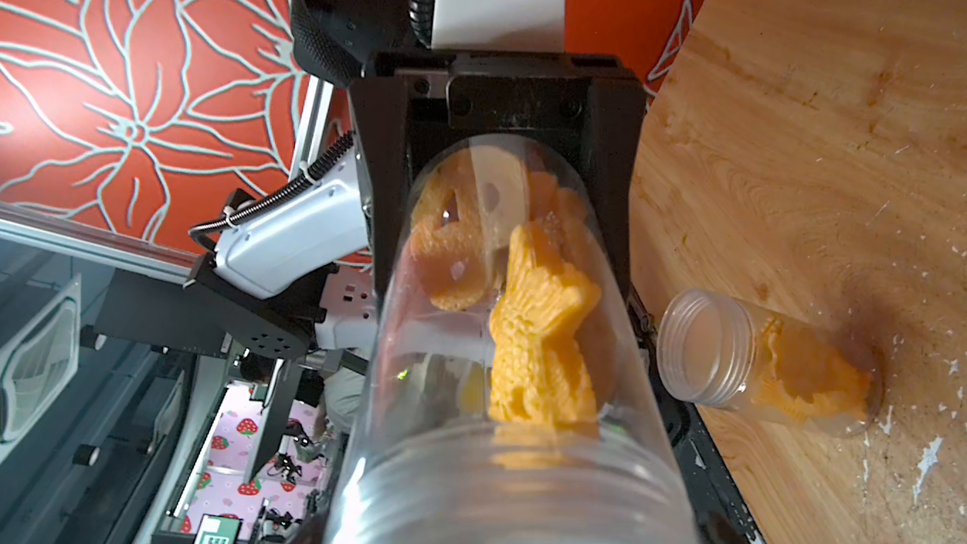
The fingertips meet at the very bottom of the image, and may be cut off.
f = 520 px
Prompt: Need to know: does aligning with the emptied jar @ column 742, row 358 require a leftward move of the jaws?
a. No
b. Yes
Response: a

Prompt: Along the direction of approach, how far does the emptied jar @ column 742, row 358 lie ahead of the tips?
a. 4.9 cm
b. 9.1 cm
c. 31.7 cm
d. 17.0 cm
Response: d

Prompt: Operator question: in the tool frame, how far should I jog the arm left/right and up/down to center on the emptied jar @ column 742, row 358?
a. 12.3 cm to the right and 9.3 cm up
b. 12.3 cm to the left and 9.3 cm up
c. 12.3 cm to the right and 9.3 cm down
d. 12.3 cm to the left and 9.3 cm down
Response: c

